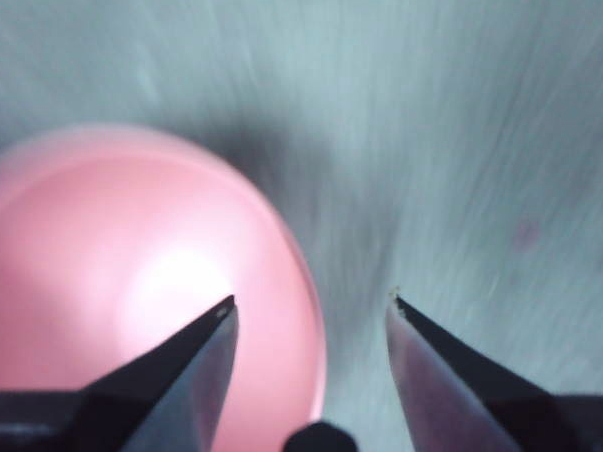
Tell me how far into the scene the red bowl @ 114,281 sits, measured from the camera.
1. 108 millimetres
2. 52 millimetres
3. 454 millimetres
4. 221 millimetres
4
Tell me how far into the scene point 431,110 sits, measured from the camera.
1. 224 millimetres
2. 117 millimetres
1
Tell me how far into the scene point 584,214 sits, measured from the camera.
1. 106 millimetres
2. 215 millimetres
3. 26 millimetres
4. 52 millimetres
2
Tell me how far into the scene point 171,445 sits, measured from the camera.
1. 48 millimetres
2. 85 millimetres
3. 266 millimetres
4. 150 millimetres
2
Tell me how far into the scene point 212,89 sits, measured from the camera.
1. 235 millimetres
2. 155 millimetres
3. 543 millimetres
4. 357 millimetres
1
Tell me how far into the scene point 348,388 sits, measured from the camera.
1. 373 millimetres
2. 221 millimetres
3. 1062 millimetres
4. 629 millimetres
2
